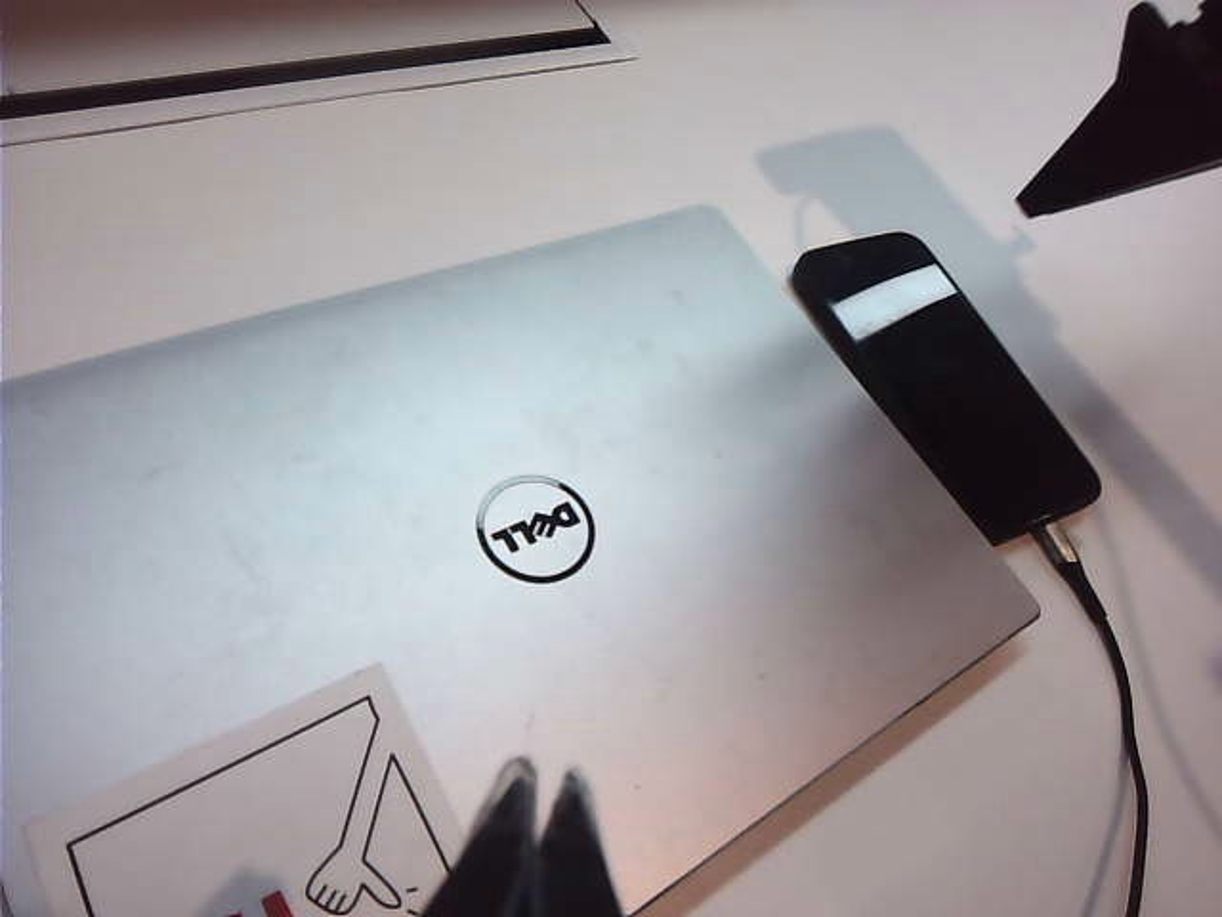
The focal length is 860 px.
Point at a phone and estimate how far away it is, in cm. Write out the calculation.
Position in the image: (946, 386)
Opposite edges: (837, 242), (1051, 521)
Span in pixels = √((1051 - 837)² + (521 - 242)²) = 352 px
True span ≈ 16.5 cm
Distance from the camera = focal length × true span / span in pixels = 860 × 16.5 / 352 = 40.3 cm
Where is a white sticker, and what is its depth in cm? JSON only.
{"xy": [247, 822], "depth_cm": 22.3}
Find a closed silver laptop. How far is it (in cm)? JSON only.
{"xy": [476, 574], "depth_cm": 27.5}
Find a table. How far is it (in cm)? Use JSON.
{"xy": [268, 172], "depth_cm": 36.9}
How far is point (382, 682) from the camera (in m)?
0.250
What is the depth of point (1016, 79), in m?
0.597
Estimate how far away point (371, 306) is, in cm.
32.0
